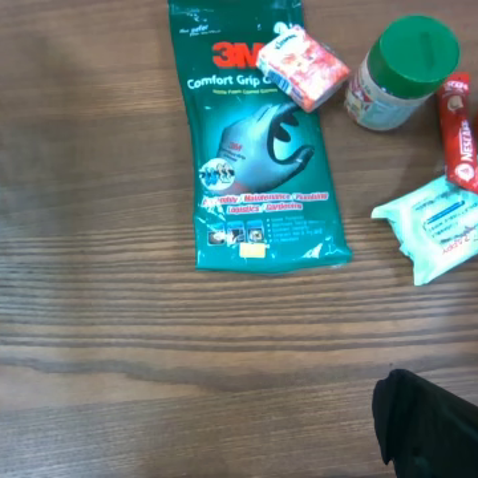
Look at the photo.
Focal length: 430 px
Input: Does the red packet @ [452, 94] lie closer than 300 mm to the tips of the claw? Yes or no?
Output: No
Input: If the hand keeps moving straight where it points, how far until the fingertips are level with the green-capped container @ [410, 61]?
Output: 304 mm
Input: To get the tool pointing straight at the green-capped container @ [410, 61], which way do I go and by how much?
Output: Right: 189 mm, up: 49 mm
